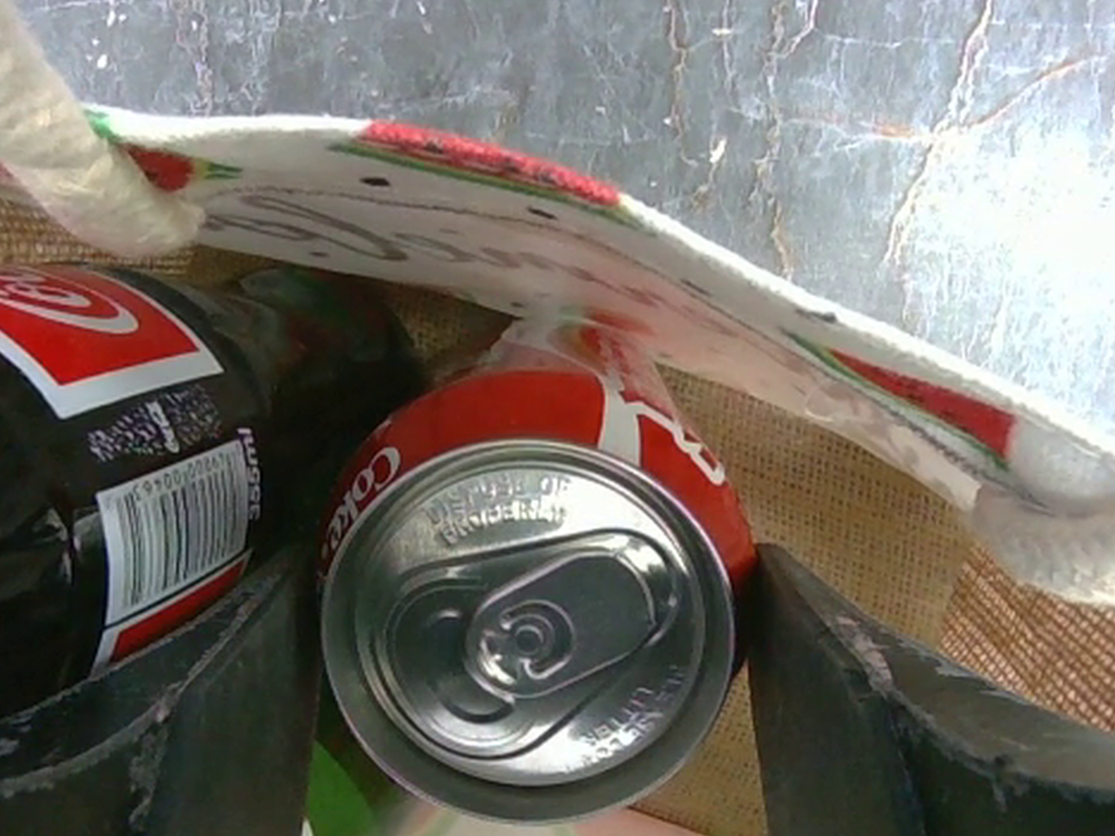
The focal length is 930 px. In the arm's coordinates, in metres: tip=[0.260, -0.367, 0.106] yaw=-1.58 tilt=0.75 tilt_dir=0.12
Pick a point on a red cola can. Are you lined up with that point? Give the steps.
Red cola can: at (542, 548)
Going straight down, the gripper lands at: (538, 561)
Offset right in the picture ≈ 0.005 m
Offset up in the picture ≈ 0.009 m
Picture right, in the arm's axes = (cos(yaw), sin(yaw)) = (cos(-1.58), sin(-1.58)) = (-0.009, -1.000)
Picture up, in the arm's axes = (-sin(yaw), cos(yaw)) = (1.000, -0.009)
Move = offset right × picture right + offset up × picture up = 0.005 × (-0.009, -1.000) + 0.009 × (1.000, -0.009) = (0.009, -0.005) m
Goal = tip + move = (0.260, -0.367) + (0.009, -0.005) = (0.269, -0.372) m
Length of the move = √(0.009² + (-0.005)²) = 0.010 m
Lined up (within 0.02 m)? 0.010 < 0.02, so yes
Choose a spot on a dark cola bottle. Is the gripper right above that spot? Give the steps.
Dark cola bottle: at (39, 460)
Going straight down, the gripper lands at: (538, 561)
Offset right in the picture ≈ -0.040 m
Offset up in the picture ≈ 0.025 m
Picture right, in the arm's axes = (cos(yaw), sin(yaw)) = (cos(-1.58), sin(-1.58)) = (-0.009, -1.000)
Picture up, in the arm's axes = (-sin(yaw), cos(yaw)) = (1.000, -0.009)
Move = offset right × picture right + offset up × picture up = -0.040 × (-0.009, -1.000) + 0.025 × (1.000, -0.009) = (0.025, 0.040) m
Goal = tip + move = (0.260, -0.367) + (0.025, 0.040) = (0.285, -0.327) m
Length of the move = √(0.025² + 0.040²) = 0.047 m
Lined up (within 0.02 m)? 0.047 ≥ 0.02, so no
